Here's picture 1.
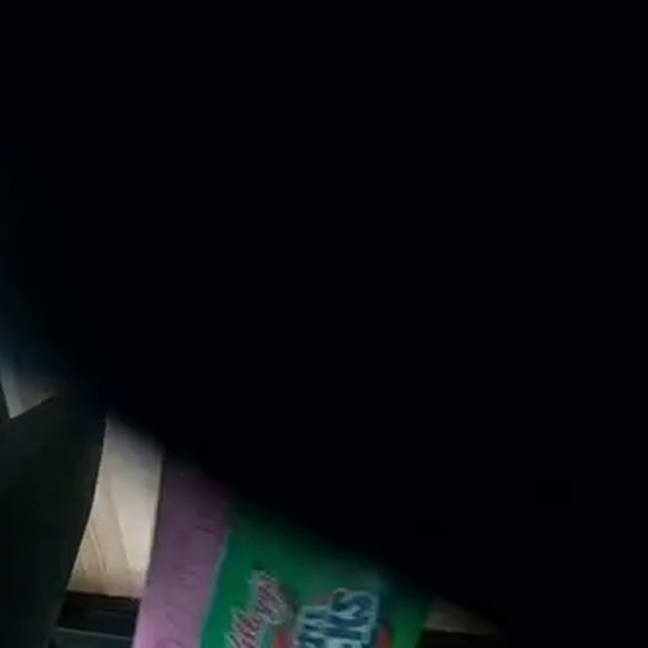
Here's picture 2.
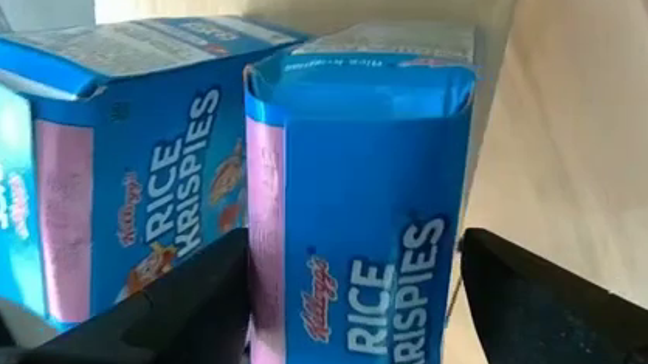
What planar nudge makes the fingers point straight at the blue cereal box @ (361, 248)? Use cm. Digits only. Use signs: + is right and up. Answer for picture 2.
(-0.3, 1.4)
